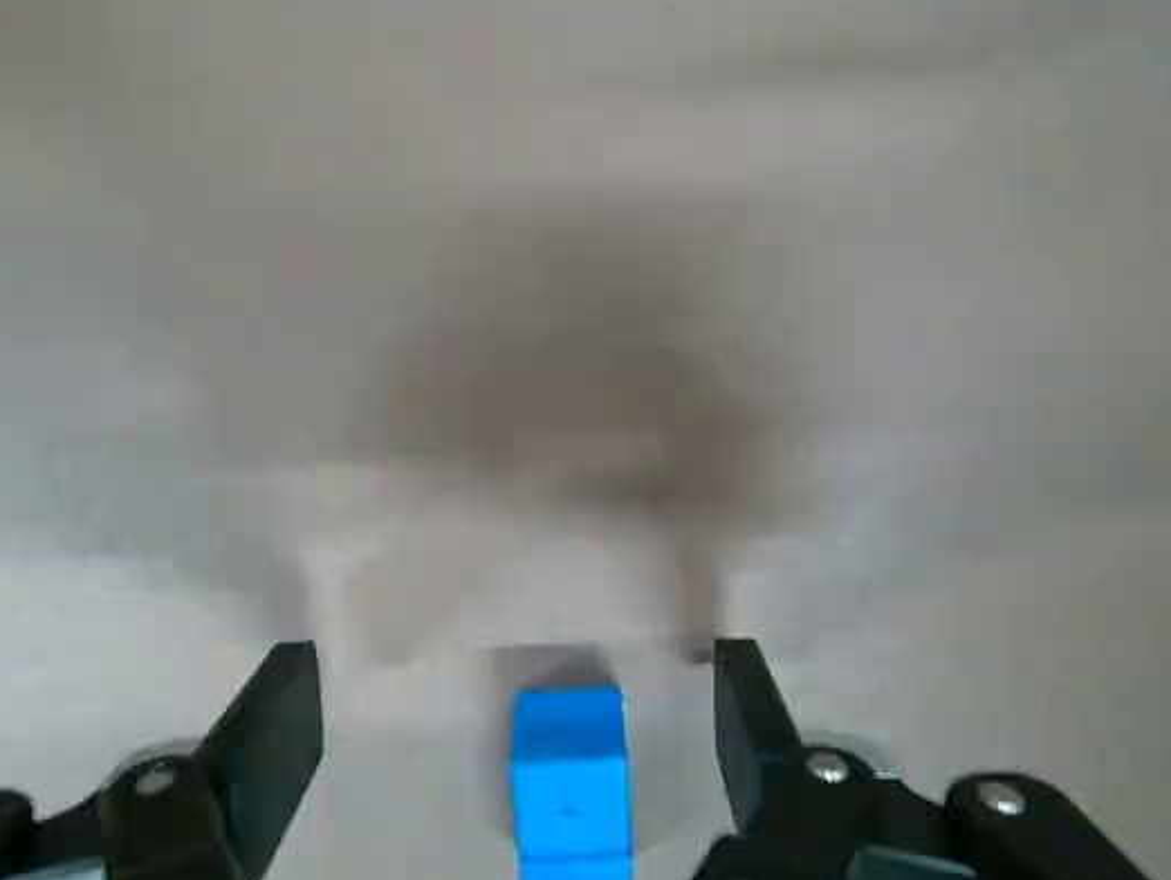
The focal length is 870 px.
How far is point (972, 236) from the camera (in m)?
0.145
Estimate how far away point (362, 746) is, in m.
0.165
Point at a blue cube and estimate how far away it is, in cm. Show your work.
Pixel: (573, 780)
Edge pixels: (512, 776), (627, 770)
Size in the image = sqrt((627 - 512)**2 + (776 - 770)**2) = 115 px
Real size ~ 1.9 cm
Distance = focal length * real size / size in the image = 870 * 1.9 / 115 = 14.4 cm
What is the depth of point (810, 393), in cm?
15.1
